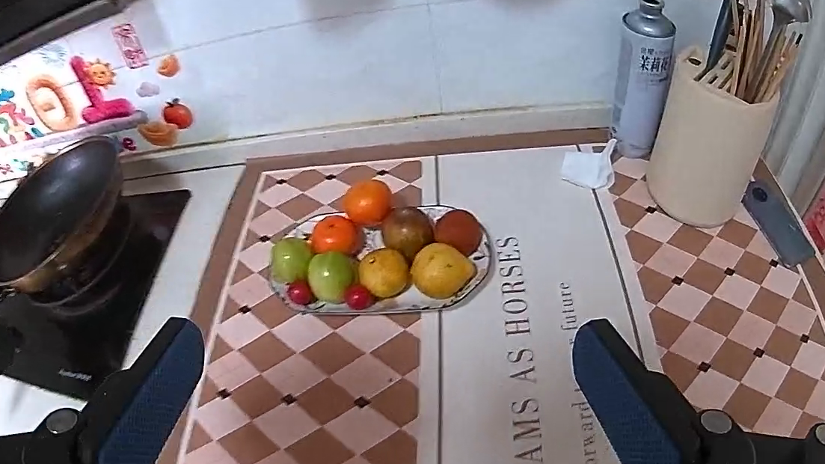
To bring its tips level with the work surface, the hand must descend 35.4 cm.
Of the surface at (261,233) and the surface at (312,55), the surface at (261,233) is lower.
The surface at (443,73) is 11.7 cm above the work surface.
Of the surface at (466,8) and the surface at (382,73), the surface at (466,8) is higher.
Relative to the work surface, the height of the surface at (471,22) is 19.8 cm.
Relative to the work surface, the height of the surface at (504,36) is 17.2 cm.
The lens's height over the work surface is 46.9 cm.
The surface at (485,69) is 11.9 cm above the work surface.
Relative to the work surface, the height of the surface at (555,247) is 0.0 cm.
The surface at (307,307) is 1.9 cm above the work surface.
